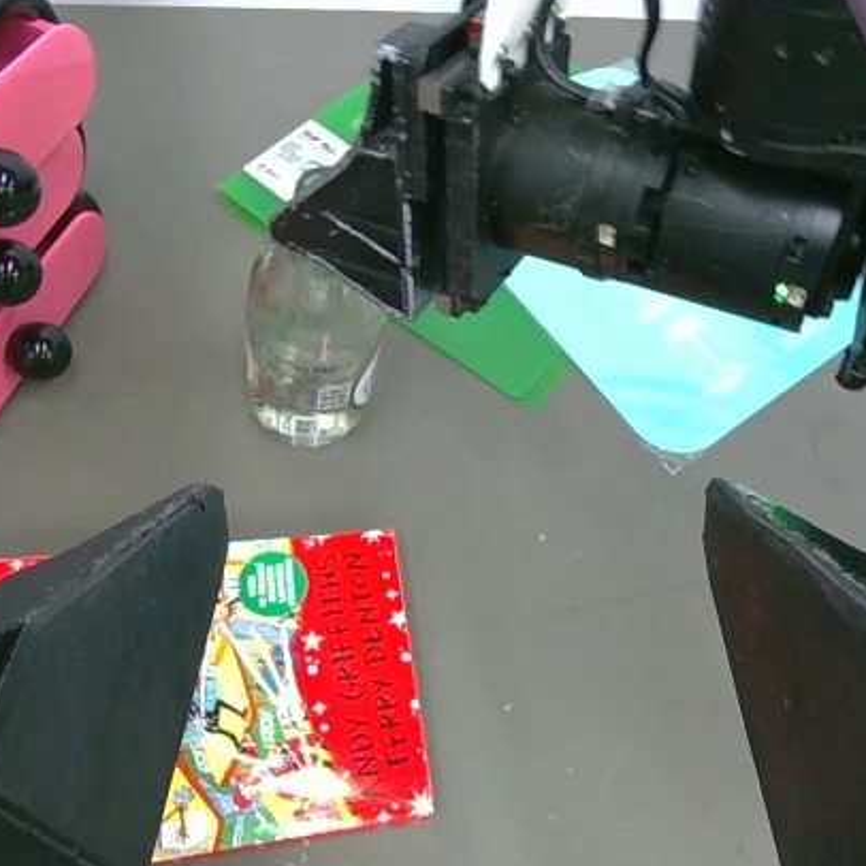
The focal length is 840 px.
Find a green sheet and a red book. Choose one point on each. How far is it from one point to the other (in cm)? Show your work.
Green sheet: pixel (500, 344), depth ≈ 51.9 cm
Red book: pixel (306, 739), depth ≈ 35.6 cm
Offset in the image plane ≈ 20.1 cm
Depth offset = 51.9 - 35.6 = 16.3 cm
Total distance = √(offset in the image plane² + depth offset²) = √(20.1² + 16.3²) = 25.9 cm
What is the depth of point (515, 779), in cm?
38.4
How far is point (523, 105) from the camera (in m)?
0.260
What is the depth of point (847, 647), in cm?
9.0
